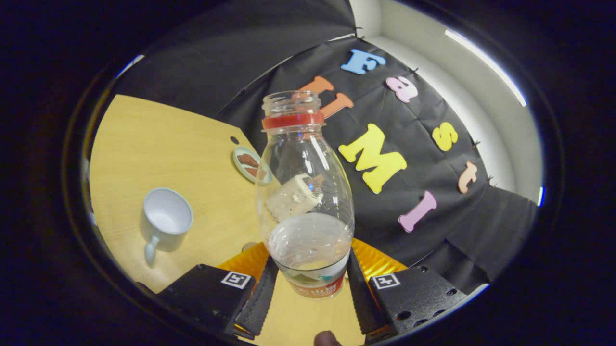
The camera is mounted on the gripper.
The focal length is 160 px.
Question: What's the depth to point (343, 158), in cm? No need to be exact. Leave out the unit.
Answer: 83

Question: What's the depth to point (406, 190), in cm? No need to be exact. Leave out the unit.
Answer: 80

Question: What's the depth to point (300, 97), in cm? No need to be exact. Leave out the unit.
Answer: 7

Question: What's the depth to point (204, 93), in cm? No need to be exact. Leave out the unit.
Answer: 67

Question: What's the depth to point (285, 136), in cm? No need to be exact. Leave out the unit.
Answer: 8

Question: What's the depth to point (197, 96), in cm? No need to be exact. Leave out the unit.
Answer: 65

